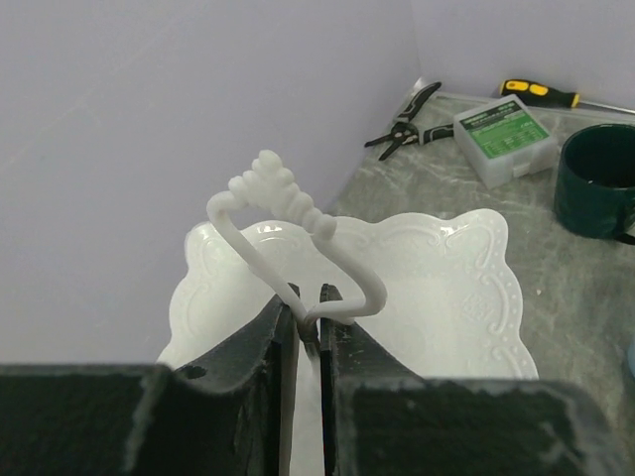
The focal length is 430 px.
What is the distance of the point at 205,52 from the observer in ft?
1.180

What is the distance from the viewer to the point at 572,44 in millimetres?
533

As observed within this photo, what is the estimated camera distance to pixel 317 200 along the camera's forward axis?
0.554 m

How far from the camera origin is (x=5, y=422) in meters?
0.032

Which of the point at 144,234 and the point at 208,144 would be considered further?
the point at 208,144

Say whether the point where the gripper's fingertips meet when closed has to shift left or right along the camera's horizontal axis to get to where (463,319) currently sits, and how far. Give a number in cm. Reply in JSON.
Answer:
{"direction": "right", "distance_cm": 6.0}

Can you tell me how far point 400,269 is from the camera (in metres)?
0.187

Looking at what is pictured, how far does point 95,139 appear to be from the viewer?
1.007 ft

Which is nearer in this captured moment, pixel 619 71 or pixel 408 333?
pixel 408 333

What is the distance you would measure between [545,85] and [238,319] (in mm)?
591

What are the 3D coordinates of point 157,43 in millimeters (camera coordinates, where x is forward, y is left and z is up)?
(323, 120, 146)

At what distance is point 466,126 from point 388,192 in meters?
0.128

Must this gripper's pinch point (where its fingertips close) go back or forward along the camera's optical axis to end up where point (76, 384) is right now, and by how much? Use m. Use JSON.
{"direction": "back", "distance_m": 0.115}

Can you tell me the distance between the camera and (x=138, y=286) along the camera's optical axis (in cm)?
37.0

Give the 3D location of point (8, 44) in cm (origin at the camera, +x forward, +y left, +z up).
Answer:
(25.1, 17.9, 11.3)

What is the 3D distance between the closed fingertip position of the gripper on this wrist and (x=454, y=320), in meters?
0.063

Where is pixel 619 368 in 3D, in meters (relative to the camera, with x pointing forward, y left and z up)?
(0.365, -0.266, -0.115)

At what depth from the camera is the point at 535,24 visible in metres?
0.539

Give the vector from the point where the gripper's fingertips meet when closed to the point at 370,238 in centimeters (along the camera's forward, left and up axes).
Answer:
(4.6, -2.7, 1.8)

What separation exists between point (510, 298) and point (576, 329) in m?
0.295

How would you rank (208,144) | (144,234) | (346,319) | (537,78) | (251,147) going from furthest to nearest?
(537,78), (251,147), (208,144), (144,234), (346,319)

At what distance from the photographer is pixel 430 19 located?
0.613m

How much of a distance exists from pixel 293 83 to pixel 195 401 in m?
0.453

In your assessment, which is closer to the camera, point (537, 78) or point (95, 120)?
point (95, 120)

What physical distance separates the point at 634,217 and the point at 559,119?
214 mm

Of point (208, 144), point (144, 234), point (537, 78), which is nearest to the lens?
point (144, 234)
